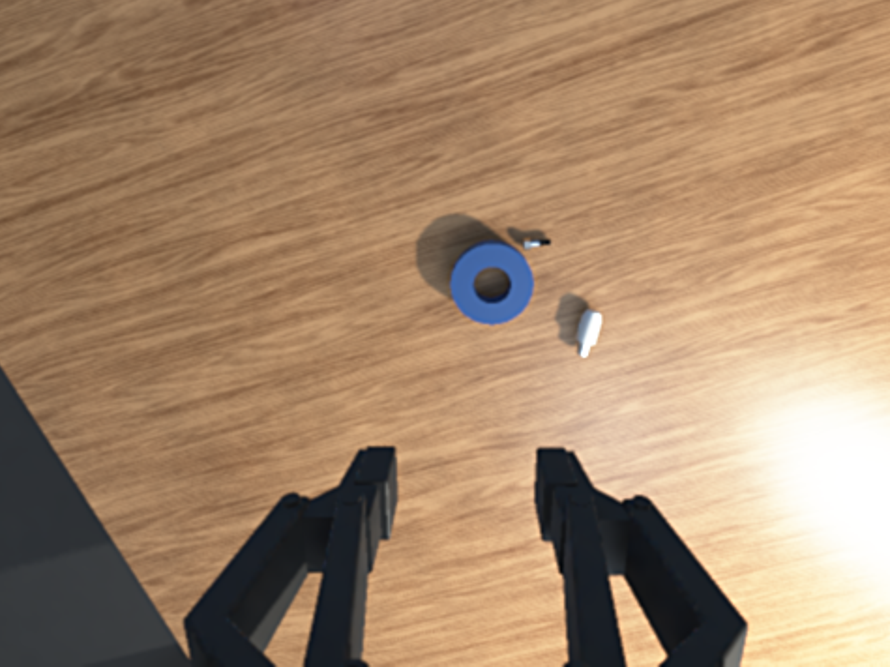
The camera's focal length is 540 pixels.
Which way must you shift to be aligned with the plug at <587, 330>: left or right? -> right
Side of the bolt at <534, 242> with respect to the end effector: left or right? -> right
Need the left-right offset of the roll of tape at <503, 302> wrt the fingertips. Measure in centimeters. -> right 3.0
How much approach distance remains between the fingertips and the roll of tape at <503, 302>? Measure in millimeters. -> 295
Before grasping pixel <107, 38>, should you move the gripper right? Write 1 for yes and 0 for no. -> 0
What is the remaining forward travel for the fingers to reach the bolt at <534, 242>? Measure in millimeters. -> 305
